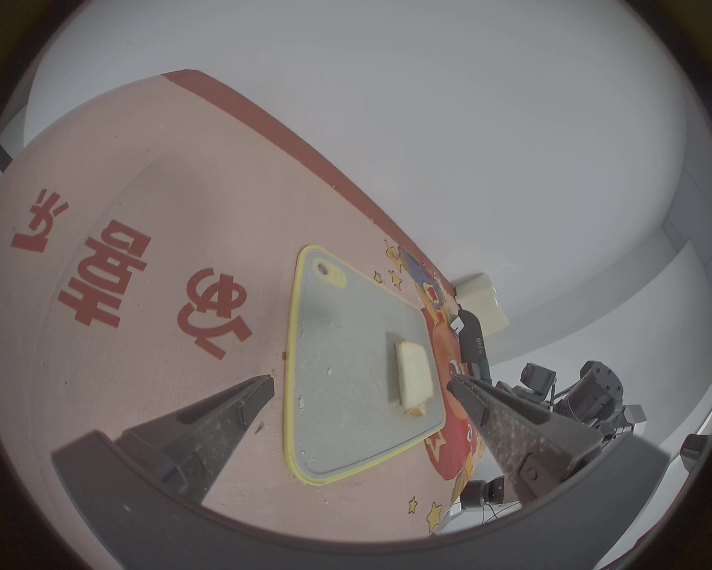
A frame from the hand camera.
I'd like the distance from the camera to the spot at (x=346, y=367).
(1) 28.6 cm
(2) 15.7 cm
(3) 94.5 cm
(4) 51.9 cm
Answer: 2
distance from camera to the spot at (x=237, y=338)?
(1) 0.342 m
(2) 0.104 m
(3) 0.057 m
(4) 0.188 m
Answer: 2
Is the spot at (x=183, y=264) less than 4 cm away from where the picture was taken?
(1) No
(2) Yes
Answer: 1
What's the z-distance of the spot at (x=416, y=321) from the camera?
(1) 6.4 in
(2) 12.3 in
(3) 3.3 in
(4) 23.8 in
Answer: 2
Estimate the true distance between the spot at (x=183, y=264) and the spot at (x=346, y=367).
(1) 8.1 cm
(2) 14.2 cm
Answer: 2
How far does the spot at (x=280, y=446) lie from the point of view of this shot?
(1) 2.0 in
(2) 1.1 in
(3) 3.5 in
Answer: 3
